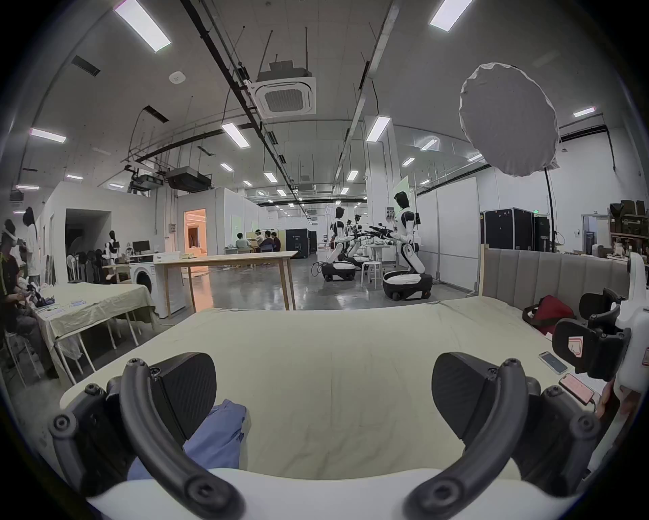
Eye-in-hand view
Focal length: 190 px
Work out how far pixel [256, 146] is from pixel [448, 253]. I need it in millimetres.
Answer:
7032 millimetres.
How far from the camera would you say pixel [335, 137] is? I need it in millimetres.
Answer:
6261 millimetres.
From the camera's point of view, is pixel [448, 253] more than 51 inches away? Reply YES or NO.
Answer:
YES.
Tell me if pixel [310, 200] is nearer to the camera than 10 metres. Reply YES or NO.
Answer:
YES.
